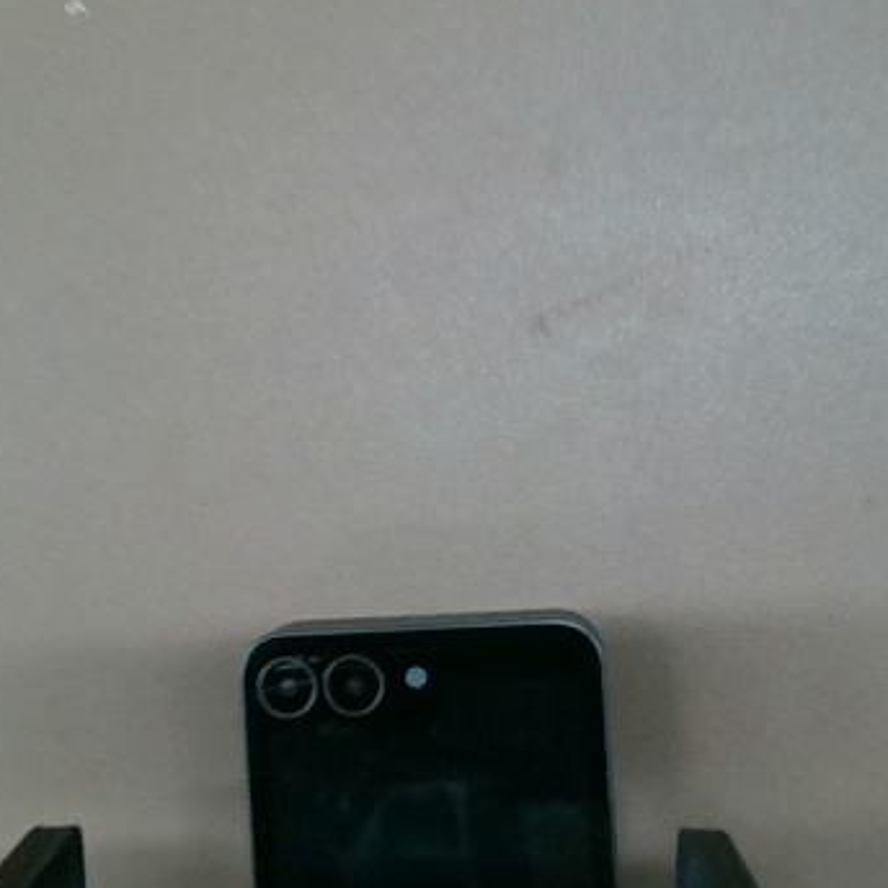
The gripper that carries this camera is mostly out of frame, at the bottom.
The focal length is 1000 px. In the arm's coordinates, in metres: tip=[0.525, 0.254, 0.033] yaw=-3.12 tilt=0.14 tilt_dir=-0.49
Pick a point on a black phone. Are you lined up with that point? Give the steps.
Black phone: at (427, 752)
Where the gripper would land: (400, 812)
Gap right in the image: about 0.005 m
Gap up in the image: about 0.011 m
Image right, in the arm's axes = (cos(yaw), sin(yaw)) = (cos(-3.12), sin(-3.12)) = (-1.000, -0.022)
Image up, in the arm's axes = (-sin(yaw), cos(yaw)) = (0.022, -1.000)
Move = gap right * image right + gap up * image up = 0.005 * (-1.000, -0.022) + 0.011 * (0.022, -1.000) = (-0.005, -0.011) m
Target = tip + move = (0.525, 0.254) + (-0.005, -0.011) = (0.520, 0.243) m
Distance to move = sqrt((-0.005)^2 + (-0.011)^2) = 0.012 m
Lined up (within 0.02 m)? 0.012 < 0.02, so yes
